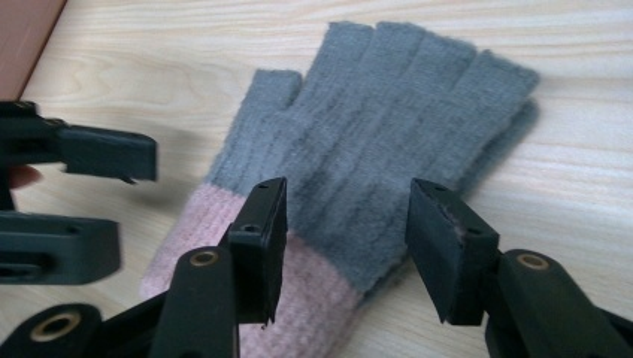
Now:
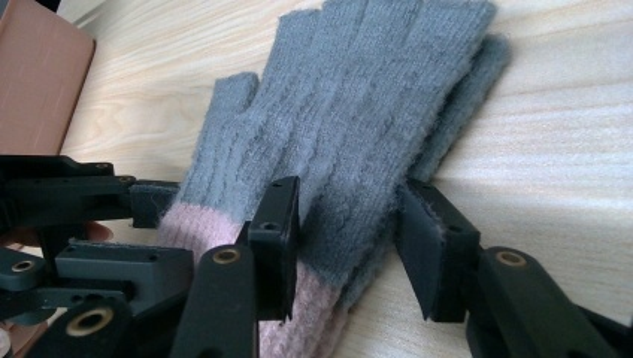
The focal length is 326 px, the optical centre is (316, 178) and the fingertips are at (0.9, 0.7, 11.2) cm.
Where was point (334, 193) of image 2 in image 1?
[371, 210]
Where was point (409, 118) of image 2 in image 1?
[450, 159]
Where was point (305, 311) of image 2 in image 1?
[332, 309]
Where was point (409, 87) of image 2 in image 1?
[454, 130]
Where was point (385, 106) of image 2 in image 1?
[429, 142]
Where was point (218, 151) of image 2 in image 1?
[256, 143]
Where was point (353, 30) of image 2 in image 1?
[405, 60]
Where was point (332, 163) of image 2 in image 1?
[373, 182]
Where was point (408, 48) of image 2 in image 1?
[457, 93]
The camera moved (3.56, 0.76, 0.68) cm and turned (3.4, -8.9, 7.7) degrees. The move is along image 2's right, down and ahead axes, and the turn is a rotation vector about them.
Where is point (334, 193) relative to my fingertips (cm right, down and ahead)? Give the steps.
Match in image 1: (371, 210)
Lens distortion: small
With the camera's turn undone = (371, 210) rotated by (-3.4, 8.9, -7.7) degrees = (431, 220)
Shift in x = 431 - 334 = 97 px
Pixels from centre = 431 - 316 = 115 px
Depth = (focal length · move right - pixels from centre · move ahead) / shift = (326 · 3.56 - 115 · 0.68) / 97 = (1160.56 - 78.2) / 97 = 1082.36 / 97 = 11.2 cm
Right of the camera = (x - centre x) · depth / focal length = (334 - 316) · 11.2 / 326 = 0.6 cm
Down from the camera = (y - centre y) · depth / focal length = (193 - 178) · 11.2 / 326 = 0.5 cm
Offset = (right, down, depth) - fingertips = (0.6, 0.5, 11.2) - (0.9, 0.7, 11.2) = (-0.3, -0.2, 0.0) cm
Between the fingers? yes
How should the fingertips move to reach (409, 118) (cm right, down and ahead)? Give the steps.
Match in image 1: (450, 159)
Lens distortion: small
With the camera's turn undone = (450, 159) rotated by (-3.4, 8.9, -7.7) degrees = (510, 155)
Shift in x = 510 - 409 = 101 px
Pixels from centre = 510 - 316 = 194 px
Depth = (focal length · move right - pixels from centre · move ahead) / shift = (326 · 3.56 - 194 · 0.68) / 101 = (1160.56 - 131.92) / 101 = 1028.64 / 101 = 10.2 cm
Right of the camera = (x - centre x) · depth / focal length = (409 - 316) · 10.2 / 326 = 2.9 cm
Down from the camera = (y - centre y) · depth / focal length = (118 - 178) · 10.2 / 326 = -1.9 cm
Offset = (right, down, depth) - fingertips = (2.9, -1.9, 10.2) - (0.9, 0.7, 11.2) = (2.0, -2.6, -1.0) cm
Between the fingers? no
